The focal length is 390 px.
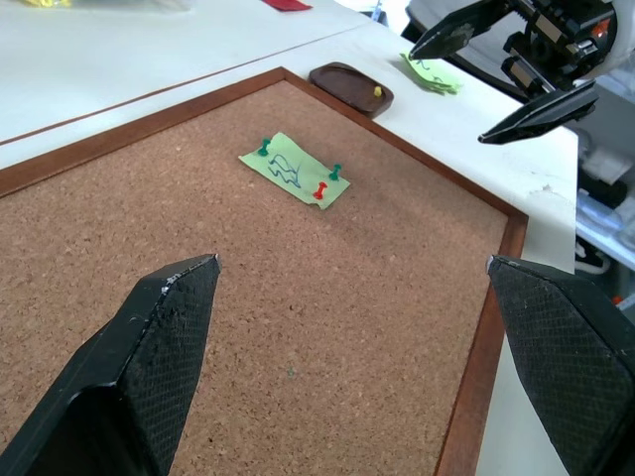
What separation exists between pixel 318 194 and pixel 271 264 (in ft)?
0.258

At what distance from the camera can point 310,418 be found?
0.180m

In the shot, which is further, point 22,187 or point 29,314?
point 22,187

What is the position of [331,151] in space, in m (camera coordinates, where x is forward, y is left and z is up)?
(0.341, -0.013, 0.078)

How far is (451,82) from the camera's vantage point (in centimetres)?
57.7

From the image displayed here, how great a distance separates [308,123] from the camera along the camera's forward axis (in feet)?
1.181

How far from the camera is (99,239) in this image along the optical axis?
0.679ft

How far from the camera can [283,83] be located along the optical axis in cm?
40.1

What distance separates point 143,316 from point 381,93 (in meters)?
0.454

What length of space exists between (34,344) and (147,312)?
0.445ft

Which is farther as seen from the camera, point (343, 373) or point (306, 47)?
point (306, 47)

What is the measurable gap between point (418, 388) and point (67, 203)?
0.716 ft

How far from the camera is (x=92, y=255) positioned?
0.200 m

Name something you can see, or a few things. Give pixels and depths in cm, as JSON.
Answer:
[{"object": "yellow pushpin", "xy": [377, 91], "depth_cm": 45.5}, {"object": "dark brown tray", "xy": [350, 86], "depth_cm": 45.1}]

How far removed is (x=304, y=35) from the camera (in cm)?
54.5

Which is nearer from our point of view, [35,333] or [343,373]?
[35,333]

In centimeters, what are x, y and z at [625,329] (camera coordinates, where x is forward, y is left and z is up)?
(6.4, -5.1, -1.5)

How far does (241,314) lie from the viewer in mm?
205
